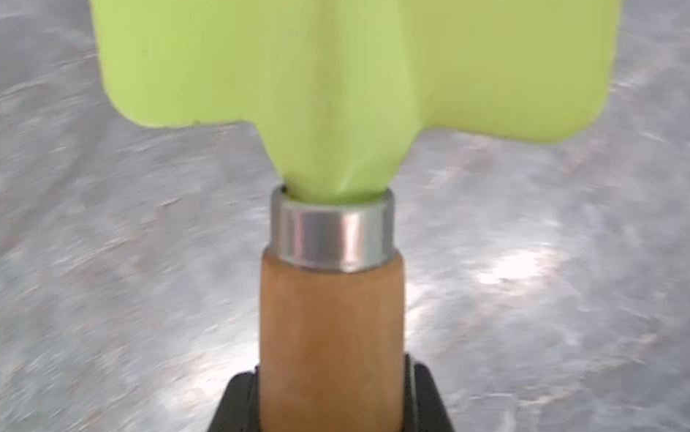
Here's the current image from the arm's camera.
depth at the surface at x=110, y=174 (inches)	8
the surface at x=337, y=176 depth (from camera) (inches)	3
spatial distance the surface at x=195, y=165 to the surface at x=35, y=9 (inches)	3
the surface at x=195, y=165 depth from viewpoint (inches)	7
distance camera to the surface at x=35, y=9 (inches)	7
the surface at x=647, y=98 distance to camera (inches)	6
